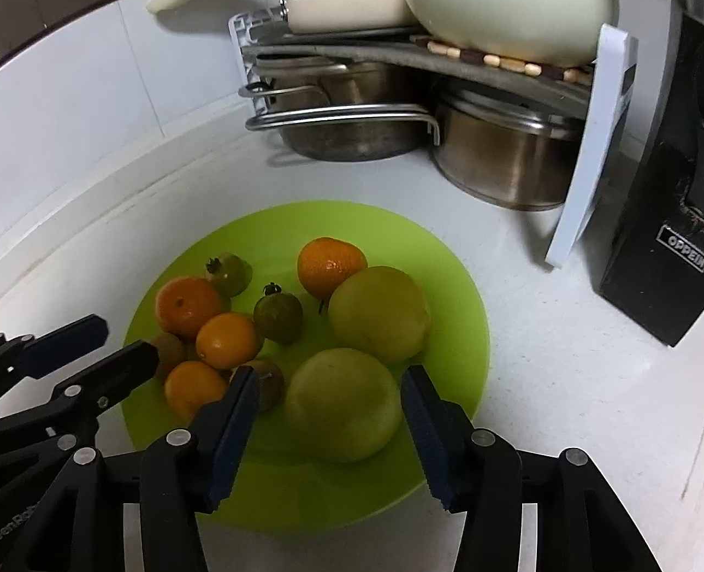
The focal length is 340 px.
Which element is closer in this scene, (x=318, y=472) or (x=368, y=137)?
(x=318, y=472)

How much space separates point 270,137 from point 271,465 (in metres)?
0.385

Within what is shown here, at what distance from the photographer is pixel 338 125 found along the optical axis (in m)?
0.297

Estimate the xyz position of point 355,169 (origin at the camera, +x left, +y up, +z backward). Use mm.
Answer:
(-5, 116, -323)

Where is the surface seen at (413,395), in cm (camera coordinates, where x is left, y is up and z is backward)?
(-1.9, -3.3, -9.8)

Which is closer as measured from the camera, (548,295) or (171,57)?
(548,295)

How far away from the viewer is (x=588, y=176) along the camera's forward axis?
14.1cm

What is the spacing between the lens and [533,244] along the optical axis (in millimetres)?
234

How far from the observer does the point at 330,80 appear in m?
0.256

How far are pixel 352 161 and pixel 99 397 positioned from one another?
0.998 ft

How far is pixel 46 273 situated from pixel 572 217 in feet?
1.626

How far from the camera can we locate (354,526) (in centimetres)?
12.7

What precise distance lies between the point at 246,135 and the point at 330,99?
0.191 m

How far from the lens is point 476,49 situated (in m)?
0.160

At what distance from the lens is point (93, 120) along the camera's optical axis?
272mm

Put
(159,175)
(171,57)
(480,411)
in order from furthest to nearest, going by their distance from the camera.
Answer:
1. (159,175)
2. (171,57)
3. (480,411)

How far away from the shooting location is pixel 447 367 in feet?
0.532

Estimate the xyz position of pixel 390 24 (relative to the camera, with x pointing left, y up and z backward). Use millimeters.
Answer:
(-37, 224, -224)

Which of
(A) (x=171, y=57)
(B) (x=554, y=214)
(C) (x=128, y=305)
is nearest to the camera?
(C) (x=128, y=305)

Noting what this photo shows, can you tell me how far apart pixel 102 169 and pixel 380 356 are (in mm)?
392

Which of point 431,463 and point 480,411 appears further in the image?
point 480,411

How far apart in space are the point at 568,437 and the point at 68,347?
0.264 metres

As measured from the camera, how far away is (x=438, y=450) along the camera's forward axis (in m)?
0.073
